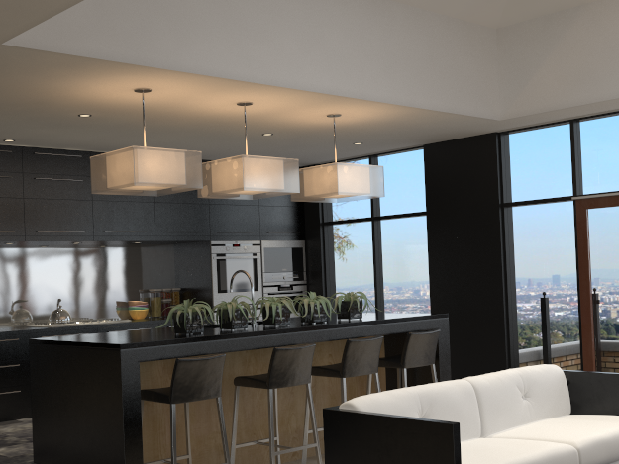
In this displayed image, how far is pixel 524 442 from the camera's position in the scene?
4.54 m

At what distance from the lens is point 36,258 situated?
8.75m

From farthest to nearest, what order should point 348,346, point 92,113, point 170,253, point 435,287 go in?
point 170,253 → point 435,287 → point 92,113 → point 348,346

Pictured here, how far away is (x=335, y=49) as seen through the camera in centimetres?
649

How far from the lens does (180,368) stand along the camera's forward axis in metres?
5.20

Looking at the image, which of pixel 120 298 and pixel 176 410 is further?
pixel 120 298

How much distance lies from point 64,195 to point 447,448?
5.47 meters

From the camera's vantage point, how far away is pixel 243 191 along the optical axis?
21.4ft

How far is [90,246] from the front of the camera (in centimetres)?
919

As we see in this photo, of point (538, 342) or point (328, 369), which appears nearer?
point (328, 369)

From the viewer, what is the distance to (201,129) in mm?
7597

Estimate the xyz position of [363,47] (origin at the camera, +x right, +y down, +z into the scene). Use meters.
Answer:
(0.41, -1.39, 6.71)

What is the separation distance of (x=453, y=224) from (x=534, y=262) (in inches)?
37.2

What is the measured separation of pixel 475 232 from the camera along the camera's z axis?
8.70m

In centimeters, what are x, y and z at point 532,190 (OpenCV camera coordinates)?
(210, -39, 837)

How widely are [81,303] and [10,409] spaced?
5.29 ft

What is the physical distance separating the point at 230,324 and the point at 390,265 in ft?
12.9

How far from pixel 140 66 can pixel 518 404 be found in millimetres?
3040

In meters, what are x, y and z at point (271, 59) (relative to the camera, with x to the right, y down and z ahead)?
(-0.26, -1.18, 6.04)

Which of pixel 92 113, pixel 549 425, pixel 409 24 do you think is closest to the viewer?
pixel 549 425

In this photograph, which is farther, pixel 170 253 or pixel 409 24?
pixel 170 253

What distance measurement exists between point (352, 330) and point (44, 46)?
2.95 meters

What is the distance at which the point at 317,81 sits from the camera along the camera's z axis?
20.8 ft
